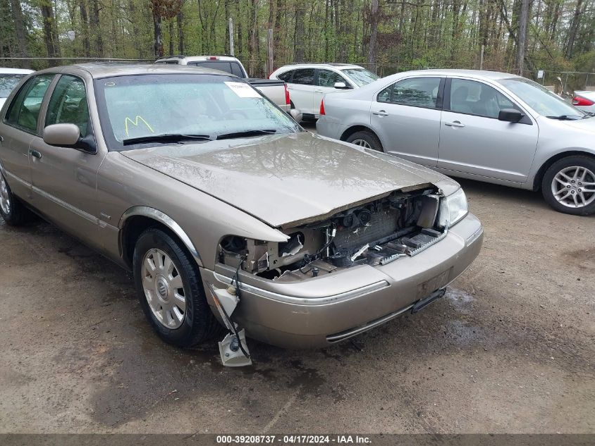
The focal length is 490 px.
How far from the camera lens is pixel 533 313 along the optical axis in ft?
11.7

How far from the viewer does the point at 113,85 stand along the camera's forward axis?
3661 millimetres

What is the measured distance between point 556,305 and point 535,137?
2848 mm

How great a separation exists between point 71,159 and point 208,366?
1.85 m

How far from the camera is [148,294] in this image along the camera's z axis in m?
3.13

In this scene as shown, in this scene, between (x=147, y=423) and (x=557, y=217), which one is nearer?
(x=147, y=423)

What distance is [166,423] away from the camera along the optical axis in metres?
2.44

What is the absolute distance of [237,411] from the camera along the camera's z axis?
8.30 ft

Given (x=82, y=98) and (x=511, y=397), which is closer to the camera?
(x=511, y=397)

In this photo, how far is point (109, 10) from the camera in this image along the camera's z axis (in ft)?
92.1

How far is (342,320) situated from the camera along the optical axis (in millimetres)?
2403

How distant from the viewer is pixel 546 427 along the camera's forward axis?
244cm

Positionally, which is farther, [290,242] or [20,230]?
[20,230]

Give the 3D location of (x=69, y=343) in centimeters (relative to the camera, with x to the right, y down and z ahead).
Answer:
(-149, 79, 316)

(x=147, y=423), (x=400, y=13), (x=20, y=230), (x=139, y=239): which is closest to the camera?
(x=147, y=423)

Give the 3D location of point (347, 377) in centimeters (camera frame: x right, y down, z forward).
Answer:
(29, 90, 282)

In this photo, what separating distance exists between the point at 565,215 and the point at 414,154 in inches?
81.5

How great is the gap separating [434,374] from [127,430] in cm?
171

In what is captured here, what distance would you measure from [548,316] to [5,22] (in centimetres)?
2689

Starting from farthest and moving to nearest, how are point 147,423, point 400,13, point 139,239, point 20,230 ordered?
point 400,13
point 20,230
point 139,239
point 147,423

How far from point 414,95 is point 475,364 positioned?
483 cm

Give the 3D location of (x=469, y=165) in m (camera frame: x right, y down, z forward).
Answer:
(2.24, -0.75, 6.35)

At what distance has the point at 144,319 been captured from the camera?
136 inches
